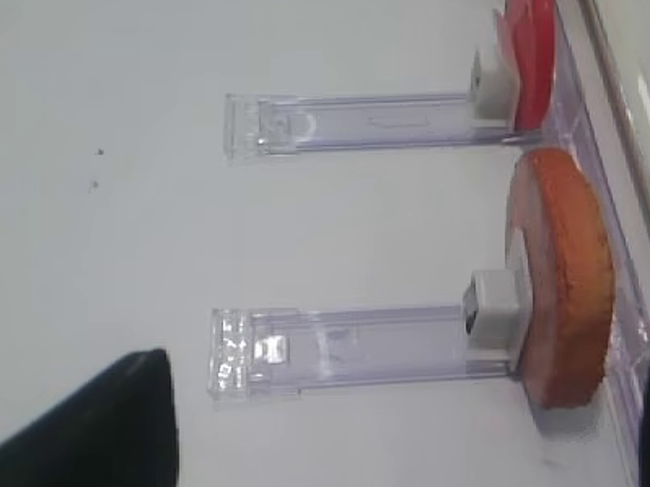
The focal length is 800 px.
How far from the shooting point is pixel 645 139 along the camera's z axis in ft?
1.302

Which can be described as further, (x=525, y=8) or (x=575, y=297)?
(x=525, y=8)

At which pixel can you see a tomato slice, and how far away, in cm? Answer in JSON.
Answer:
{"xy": [531, 39], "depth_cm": 34.9}

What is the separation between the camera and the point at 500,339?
0.318 m

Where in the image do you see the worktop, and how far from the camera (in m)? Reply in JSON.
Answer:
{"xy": [59, 52], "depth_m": 0.449}

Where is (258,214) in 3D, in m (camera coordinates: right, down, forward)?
(-0.032, -0.014, 0.385)

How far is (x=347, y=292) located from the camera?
35.9cm

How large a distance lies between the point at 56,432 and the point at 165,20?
398mm

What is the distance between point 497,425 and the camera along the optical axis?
0.322m

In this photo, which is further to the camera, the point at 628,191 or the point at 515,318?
the point at 628,191

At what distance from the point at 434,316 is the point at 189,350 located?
0.345 ft

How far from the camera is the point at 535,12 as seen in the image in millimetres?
348

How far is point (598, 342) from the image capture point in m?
0.255

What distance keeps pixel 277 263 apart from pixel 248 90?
11.0 centimetres

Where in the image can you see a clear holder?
[346, 346]

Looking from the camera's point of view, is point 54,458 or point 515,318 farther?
point 515,318

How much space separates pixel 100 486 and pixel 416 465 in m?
0.234

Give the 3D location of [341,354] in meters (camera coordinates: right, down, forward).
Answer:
(0.007, 0.047, 0.343)

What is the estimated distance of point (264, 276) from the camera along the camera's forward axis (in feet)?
1.201

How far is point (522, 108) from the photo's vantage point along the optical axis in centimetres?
37.2
